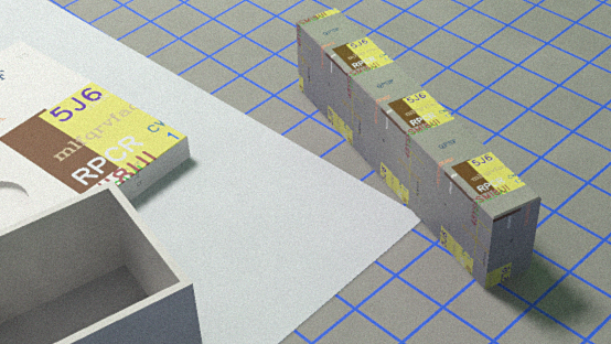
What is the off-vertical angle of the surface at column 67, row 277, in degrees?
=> 0
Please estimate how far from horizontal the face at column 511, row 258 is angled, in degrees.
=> 90
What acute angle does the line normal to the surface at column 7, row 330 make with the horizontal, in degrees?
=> 90
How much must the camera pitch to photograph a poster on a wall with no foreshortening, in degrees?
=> 42
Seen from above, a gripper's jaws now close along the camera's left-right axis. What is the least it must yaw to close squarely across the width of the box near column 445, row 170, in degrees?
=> 27
